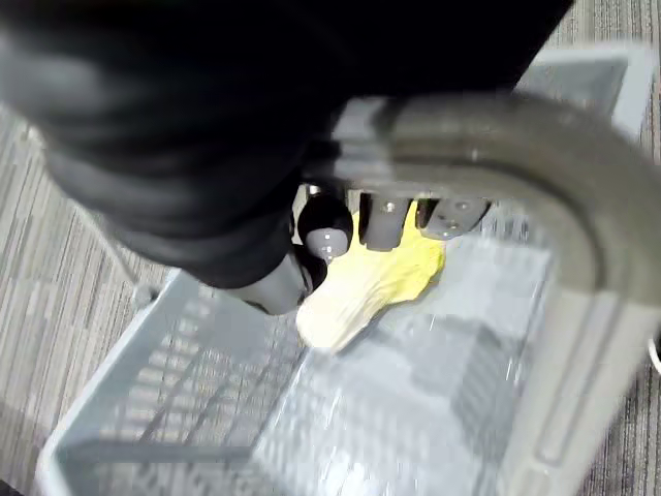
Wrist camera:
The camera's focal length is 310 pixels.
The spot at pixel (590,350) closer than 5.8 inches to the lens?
yes
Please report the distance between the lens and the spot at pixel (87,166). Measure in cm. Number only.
5.3
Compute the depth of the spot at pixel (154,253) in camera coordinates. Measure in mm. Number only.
67
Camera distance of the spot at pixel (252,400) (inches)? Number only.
14.3
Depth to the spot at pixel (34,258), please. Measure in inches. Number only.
36.0
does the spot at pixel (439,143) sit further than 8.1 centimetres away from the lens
no
